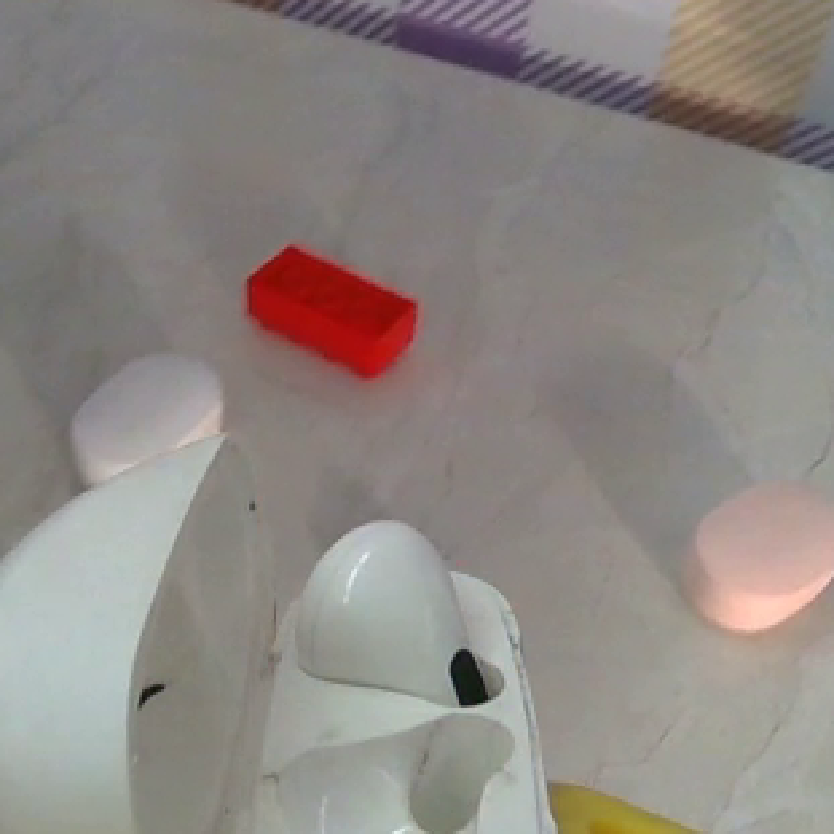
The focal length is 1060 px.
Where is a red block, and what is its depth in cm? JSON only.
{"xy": [333, 312], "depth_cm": 41.5}
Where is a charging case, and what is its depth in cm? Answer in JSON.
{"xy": [360, 816], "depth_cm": 6.4}
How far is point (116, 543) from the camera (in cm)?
6.4
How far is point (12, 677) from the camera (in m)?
0.057
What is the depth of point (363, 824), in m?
0.063
